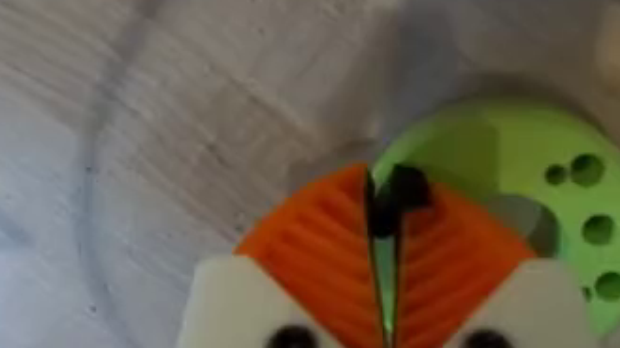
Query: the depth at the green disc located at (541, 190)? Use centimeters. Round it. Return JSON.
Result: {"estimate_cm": 20}
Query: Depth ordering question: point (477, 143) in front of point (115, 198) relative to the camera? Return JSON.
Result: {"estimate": true}
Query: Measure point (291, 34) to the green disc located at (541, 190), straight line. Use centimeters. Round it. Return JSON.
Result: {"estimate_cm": 9}
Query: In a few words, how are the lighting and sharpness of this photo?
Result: Dim and blurry
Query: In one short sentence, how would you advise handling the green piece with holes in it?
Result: Take hold of it gently by its rim, keeping clear of the holes.
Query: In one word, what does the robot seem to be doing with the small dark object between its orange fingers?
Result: Grasping
